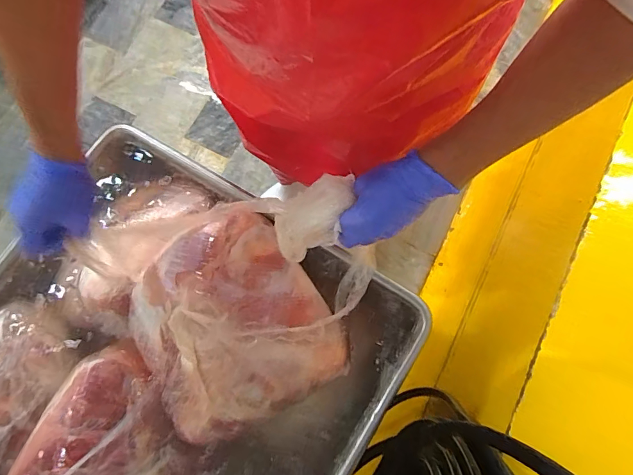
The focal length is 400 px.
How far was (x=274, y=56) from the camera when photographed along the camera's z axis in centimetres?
34.5

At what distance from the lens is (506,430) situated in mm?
590

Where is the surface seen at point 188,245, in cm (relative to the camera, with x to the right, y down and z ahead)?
(-19.2, 1.2, 59.9)

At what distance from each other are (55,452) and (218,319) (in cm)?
28.4

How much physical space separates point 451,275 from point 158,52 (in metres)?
1.35

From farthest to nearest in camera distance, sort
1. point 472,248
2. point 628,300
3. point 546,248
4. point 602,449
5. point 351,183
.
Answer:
point 472,248, point 546,248, point 628,300, point 602,449, point 351,183

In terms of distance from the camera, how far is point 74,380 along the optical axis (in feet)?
2.02

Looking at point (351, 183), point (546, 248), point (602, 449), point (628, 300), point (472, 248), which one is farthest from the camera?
point (472, 248)

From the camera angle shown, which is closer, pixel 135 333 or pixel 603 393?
pixel 603 393

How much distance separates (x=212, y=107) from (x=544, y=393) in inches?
52.96

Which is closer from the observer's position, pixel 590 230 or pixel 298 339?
pixel 298 339

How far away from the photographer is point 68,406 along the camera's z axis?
585 mm

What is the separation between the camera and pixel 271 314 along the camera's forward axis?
583 millimetres

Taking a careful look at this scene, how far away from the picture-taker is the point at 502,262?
94.4cm

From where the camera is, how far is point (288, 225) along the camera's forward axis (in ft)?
1.70

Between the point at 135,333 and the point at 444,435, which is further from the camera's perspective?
the point at 135,333

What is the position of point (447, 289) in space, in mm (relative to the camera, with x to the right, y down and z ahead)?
(398, 157, 1240)

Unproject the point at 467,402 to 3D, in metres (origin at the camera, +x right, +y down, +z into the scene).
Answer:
(0.280, 0.307, 0.760)

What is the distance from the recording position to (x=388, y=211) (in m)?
0.45

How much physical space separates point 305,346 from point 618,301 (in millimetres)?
475

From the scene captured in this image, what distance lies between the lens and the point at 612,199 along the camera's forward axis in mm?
688

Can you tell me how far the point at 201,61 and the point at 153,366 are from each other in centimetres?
127.0

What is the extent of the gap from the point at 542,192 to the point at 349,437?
0.66m
